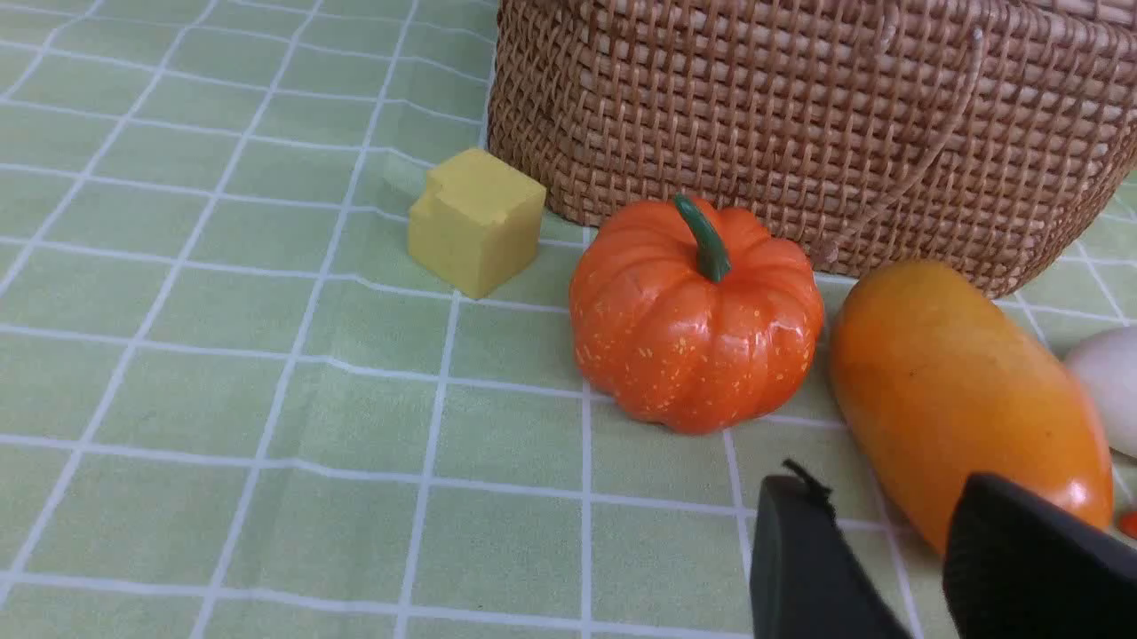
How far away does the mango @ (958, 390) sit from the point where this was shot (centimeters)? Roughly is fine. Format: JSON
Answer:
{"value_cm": 23}
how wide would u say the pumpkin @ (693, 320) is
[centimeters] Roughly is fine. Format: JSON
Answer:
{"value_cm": 8}
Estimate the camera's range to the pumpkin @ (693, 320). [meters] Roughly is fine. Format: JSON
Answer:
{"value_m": 0.23}
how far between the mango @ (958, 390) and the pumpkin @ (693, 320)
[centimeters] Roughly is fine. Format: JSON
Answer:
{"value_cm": 8}
